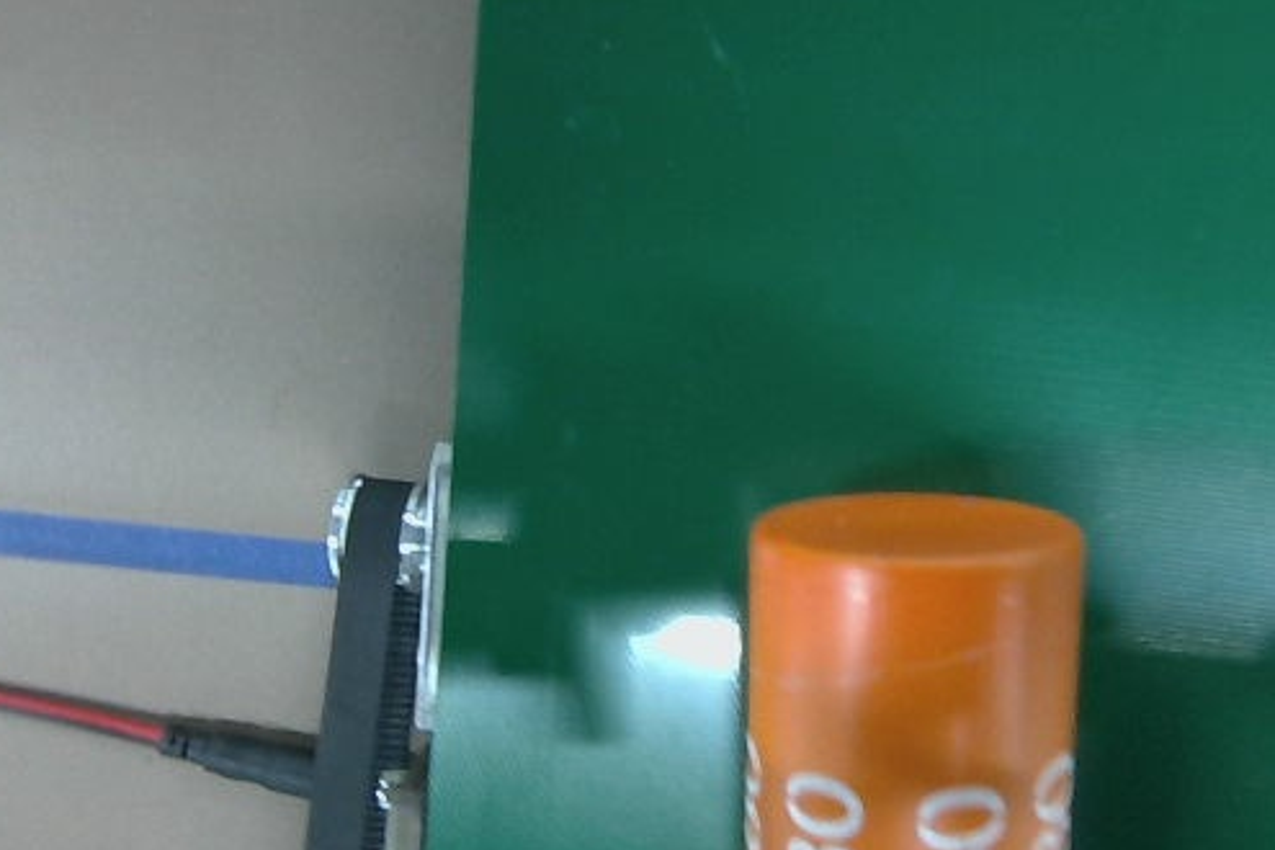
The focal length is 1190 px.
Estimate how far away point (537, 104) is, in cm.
17.2
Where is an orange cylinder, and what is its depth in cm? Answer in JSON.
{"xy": [913, 616], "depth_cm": 14.5}
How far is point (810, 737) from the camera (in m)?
0.15
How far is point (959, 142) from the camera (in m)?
0.17
